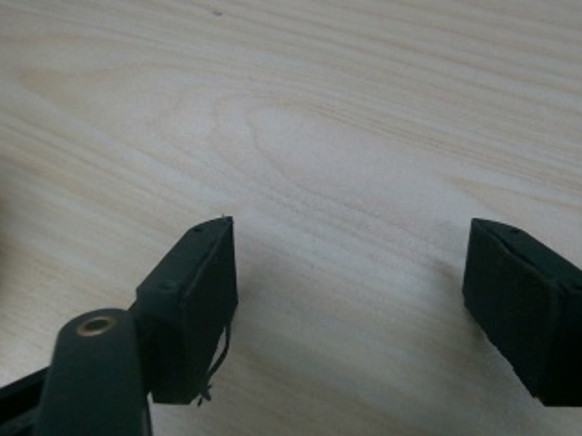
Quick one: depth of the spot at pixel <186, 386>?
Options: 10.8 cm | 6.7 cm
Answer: 6.7 cm
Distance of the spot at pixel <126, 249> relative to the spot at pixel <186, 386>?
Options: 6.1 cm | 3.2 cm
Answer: 6.1 cm
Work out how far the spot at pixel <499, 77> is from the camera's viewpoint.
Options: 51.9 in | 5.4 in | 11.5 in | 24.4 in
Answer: 5.4 in
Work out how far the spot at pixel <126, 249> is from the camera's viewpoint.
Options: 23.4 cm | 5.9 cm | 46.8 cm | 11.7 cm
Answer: 11.7 cm
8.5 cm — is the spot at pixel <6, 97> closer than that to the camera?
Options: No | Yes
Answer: No
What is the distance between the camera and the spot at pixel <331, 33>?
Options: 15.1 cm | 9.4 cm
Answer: 15.1 cm
